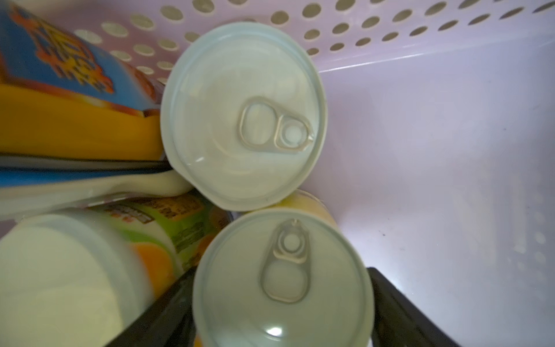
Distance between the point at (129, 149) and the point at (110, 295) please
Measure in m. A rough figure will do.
0.05 m
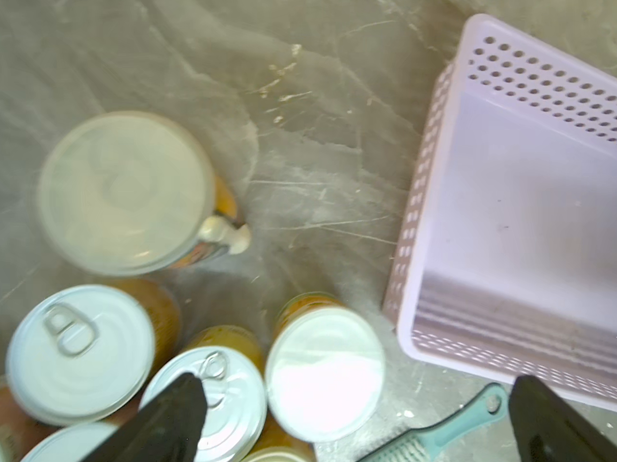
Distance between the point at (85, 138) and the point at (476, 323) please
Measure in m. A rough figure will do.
0.32 m
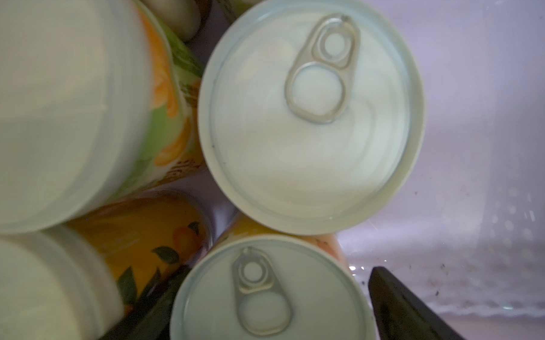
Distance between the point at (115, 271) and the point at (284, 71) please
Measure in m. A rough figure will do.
0.08 m
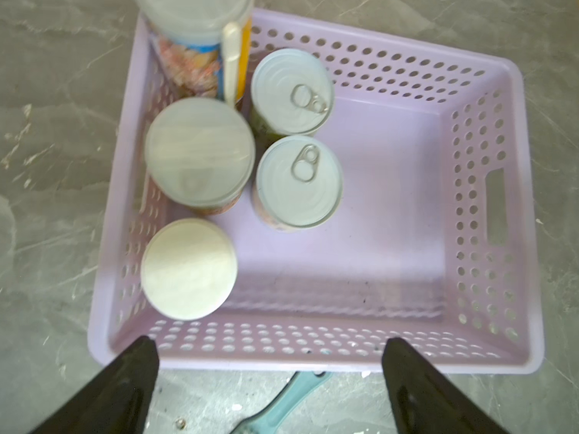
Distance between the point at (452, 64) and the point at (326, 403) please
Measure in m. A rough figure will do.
0.33 m
